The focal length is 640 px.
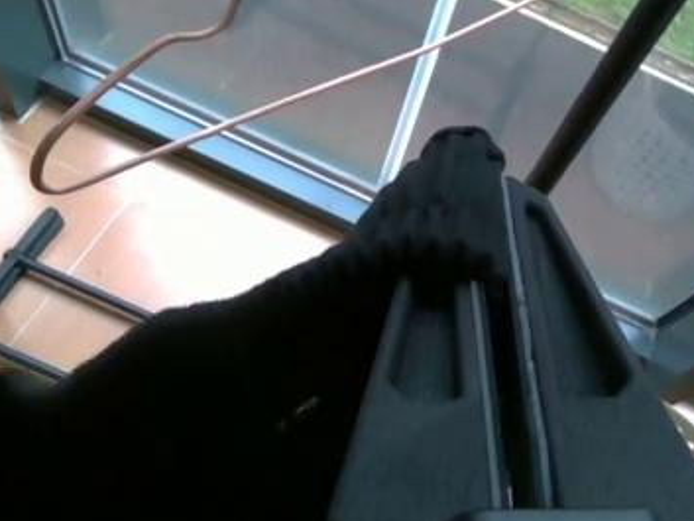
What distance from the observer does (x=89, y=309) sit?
122.3cm

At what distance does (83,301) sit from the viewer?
122.7 cm

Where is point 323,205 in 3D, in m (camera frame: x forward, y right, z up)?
(1.381, -0.042, 0.121)

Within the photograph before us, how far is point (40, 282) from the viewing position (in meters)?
1.23

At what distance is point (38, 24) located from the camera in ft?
4.35

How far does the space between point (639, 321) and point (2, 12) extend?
141.4 cm

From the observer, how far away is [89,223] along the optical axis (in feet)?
4.25

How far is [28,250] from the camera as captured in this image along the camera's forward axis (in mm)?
1239

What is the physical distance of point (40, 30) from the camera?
133.9cm

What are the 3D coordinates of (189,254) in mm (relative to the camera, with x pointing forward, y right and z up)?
(1297, -298, 14)

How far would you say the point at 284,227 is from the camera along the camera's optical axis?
135.6 centimetres

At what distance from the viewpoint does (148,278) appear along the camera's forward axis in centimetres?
126.5

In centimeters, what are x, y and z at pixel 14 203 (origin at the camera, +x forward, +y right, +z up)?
(129.1, -62.0, 11.1)

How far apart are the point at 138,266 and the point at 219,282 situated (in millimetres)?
151
